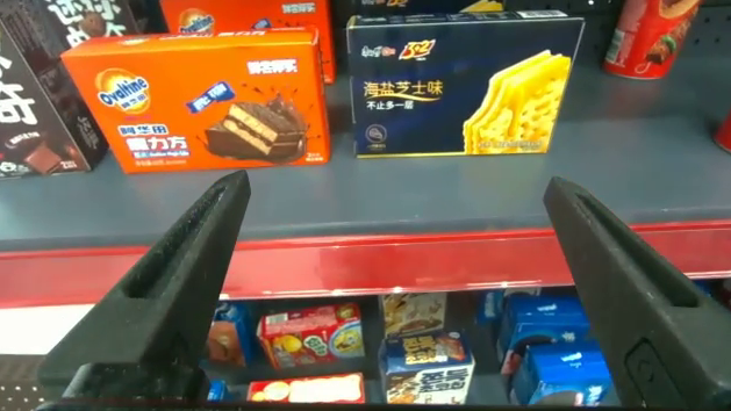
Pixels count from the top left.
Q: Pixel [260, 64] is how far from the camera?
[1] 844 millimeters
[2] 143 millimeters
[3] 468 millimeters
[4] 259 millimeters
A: 4
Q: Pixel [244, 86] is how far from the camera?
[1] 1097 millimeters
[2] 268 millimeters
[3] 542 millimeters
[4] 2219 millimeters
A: 2
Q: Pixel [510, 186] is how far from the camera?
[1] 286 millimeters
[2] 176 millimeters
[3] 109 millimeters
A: 1
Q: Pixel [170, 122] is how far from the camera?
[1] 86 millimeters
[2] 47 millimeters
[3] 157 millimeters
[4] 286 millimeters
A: 4
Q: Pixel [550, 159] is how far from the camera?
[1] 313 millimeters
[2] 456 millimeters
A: 1
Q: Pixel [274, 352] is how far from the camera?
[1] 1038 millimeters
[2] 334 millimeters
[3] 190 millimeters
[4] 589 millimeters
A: 4
